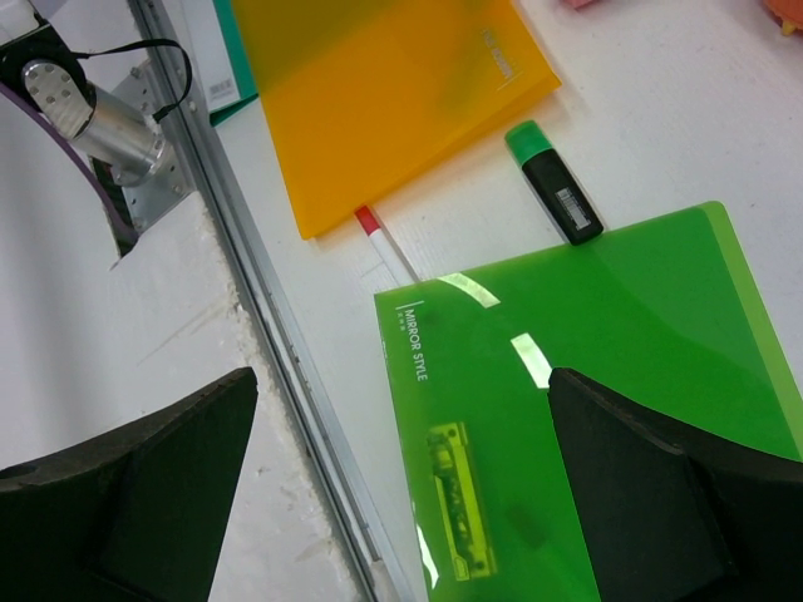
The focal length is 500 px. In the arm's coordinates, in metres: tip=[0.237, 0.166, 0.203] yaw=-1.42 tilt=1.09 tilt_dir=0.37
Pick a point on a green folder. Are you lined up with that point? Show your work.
Green folder: at (602, 332)
Where the gripper would land, going straight down: (521, 395)
Error right in the image ≈ 0.056 m
Error up in the image ≈ 0.039 m
Image right, in the arm's axes = (cos(yaw), sin(yaw)) = (cos(-1.42), sin(-1.42)) = (0.150, -0.989)
Image up, in the arm's axes = (-sin(yaw), cos(yaw)) = (0.989, 0.150)
Move = error right * image right + error up * image up = 0.056 * (0.150, -0.989) + 0.039 * (0.989, 0.150) = (0.047, -0.050) m
New position = tip + move = (0.237, 0.166) + (0.047, -0.050) = (0.284, 0.116) m
Distance to move = sqrt(0.047^2 + (-0.050)^2) = 0.069 m
Lined up (within 0.02 m)? 0.069 >= 0.02, so no
